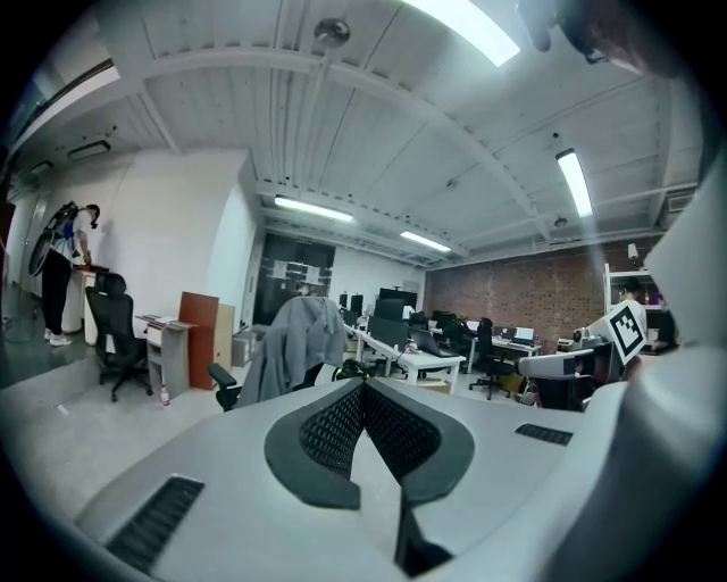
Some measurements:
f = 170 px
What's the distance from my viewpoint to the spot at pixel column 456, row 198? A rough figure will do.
about 232 centimetres

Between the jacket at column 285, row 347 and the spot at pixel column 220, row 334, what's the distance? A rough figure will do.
about 174 centimetres

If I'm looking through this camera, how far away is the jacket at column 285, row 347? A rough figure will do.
about 64 centimetres

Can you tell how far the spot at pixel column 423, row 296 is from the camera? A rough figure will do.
about 555 centimetres

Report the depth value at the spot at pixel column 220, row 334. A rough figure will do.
about 166 centimetres

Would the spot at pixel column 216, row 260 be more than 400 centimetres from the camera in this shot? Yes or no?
no

